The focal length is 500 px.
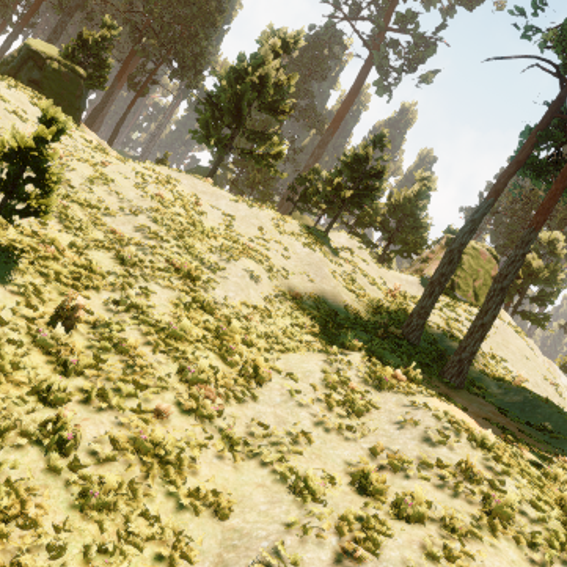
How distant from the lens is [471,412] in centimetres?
1431

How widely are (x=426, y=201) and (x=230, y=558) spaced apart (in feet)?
121

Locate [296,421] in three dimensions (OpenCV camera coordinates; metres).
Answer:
(0.29, 2.90, 10.75)

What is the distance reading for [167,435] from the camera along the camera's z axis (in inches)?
359

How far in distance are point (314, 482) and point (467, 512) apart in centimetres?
267

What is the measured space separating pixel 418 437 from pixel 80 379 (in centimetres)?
692

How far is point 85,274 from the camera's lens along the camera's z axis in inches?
501

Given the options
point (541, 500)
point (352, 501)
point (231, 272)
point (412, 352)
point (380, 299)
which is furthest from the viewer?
point (380, 299)

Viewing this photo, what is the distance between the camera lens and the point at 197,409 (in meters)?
9.98

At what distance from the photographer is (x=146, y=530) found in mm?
7408

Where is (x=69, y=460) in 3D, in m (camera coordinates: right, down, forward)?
(-3.22, 2.67, 7.87)

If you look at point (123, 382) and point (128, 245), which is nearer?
point (123, 382)

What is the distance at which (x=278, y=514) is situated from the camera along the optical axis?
27.2 ft

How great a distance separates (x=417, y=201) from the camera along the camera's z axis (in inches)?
1603

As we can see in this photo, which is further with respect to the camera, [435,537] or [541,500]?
[541,500]

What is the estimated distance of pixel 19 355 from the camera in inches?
365

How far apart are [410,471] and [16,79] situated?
1073 inches

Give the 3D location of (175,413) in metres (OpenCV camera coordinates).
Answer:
(-2.01, 2.42, 9.62)

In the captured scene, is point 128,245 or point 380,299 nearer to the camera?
point 128,245

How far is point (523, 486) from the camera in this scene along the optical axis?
9.94m

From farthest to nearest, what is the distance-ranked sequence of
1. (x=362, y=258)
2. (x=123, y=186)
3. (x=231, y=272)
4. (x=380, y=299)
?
(x=362, y=258), (x=380, y=299), (x=123, y=186), (x=231, y=272)

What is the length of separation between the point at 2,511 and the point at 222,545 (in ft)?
10.00

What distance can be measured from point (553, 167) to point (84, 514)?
21113mm
